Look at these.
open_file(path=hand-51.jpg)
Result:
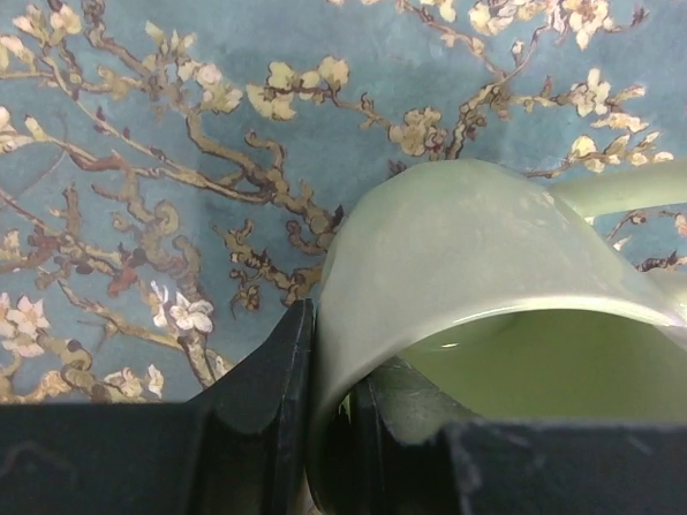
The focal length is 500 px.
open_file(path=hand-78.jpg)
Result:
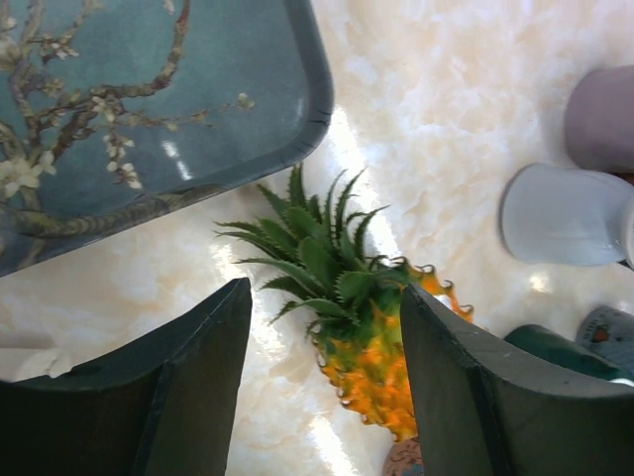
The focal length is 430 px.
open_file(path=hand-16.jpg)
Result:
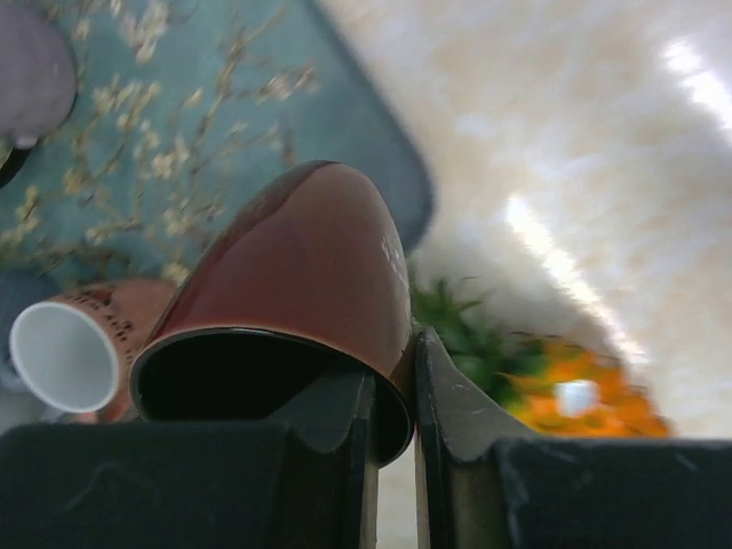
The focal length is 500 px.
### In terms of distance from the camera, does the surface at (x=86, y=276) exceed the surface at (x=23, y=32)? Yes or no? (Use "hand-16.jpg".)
yes

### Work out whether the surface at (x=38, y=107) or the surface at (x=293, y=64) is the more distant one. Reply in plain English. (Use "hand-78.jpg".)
The surface at (x=293, y=64) is the farther one.

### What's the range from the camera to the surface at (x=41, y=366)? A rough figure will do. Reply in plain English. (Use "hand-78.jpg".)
233 millimeters, roughly.

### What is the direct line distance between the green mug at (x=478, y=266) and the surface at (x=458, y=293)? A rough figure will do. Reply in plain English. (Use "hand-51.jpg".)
My estimate is 9 millimeters.

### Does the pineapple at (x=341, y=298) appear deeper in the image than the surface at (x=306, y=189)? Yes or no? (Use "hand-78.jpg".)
no

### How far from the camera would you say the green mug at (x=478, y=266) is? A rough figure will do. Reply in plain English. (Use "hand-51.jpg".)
It's 96 millimeters away.

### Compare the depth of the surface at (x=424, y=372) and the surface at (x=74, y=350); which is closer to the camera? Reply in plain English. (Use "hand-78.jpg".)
Looks like the surface at (x=424, y=372).

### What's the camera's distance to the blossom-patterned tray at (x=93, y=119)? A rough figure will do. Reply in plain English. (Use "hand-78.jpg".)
Roughly 235 millimeters.

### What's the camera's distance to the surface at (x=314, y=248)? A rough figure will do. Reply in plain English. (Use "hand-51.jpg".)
Looks like 187 millimeters.

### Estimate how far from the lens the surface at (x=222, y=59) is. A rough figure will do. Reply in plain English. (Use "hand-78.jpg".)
253 millimeters or so.

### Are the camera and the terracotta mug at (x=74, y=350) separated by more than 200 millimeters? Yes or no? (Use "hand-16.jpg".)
yes

